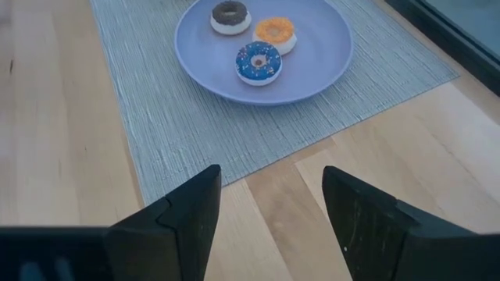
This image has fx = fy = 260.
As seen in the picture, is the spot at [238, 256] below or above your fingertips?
Below

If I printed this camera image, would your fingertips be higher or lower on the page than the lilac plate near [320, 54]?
Lower

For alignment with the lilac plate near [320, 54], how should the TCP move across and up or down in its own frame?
7.2 cm to the right, then 4.6 cm up

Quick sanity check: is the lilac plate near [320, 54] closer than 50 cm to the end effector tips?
Yep

